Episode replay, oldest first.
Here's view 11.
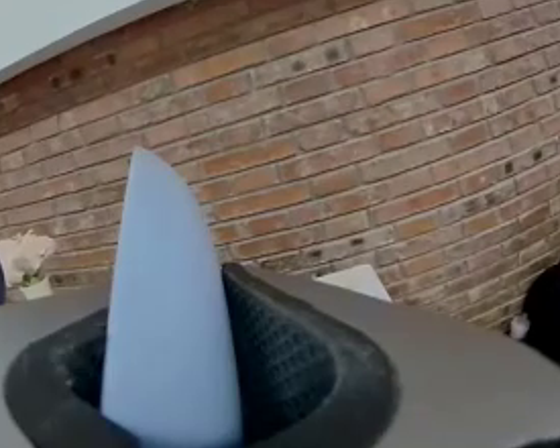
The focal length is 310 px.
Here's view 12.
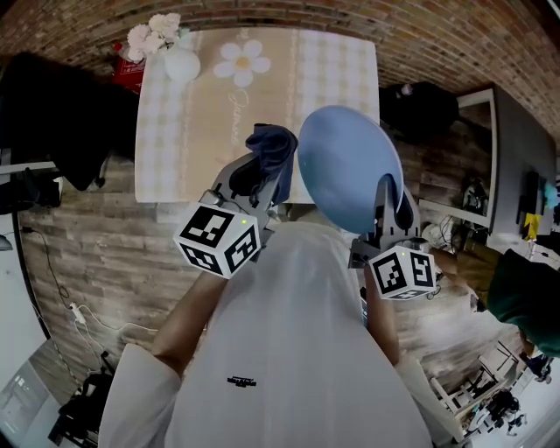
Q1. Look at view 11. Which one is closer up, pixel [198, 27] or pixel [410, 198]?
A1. pixel [198, 27]

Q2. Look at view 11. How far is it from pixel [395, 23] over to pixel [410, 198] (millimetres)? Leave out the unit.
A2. 448

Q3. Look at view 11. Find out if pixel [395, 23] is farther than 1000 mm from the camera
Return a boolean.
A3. False

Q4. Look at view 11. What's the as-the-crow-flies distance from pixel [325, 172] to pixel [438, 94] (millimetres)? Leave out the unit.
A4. 355

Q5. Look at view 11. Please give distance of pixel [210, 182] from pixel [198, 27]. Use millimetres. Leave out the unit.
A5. 407

